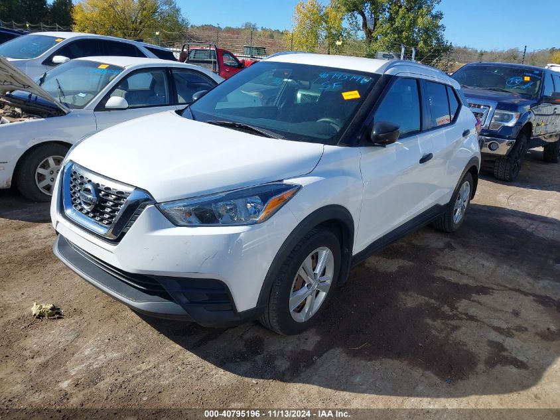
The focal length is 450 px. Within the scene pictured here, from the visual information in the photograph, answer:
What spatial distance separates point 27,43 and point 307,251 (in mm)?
8907

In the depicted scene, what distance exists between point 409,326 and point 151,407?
195cm

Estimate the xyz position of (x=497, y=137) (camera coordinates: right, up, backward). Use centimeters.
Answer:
(384, 128, -793)

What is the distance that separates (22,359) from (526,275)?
4.44 metres

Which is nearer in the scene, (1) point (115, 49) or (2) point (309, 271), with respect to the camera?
(2) point (309, 271)

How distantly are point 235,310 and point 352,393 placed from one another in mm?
879

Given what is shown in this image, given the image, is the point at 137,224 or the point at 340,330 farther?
the point at 340,330

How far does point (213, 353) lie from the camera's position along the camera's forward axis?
116 inches

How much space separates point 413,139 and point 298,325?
1.92 meters

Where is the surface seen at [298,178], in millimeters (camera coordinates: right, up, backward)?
(112, 191, -2760)

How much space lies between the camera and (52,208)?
3.05 meters

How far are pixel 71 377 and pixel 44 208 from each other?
3.01 meters

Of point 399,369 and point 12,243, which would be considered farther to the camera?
point 12,243

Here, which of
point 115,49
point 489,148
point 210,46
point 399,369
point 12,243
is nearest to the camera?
point 399,369

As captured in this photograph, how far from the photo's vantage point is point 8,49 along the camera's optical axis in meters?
9.06

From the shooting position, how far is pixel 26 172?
4.99m

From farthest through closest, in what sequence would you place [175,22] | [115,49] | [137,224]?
1. [175,22]
2. [115,49]
3. [137,224]

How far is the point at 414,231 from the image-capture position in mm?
4347

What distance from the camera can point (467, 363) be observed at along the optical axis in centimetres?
304

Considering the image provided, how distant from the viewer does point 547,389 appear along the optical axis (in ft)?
9.42

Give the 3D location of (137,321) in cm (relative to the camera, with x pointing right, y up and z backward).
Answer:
(-101, -79, -320)

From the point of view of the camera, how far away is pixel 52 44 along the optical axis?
8.89 m

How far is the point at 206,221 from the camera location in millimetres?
2459
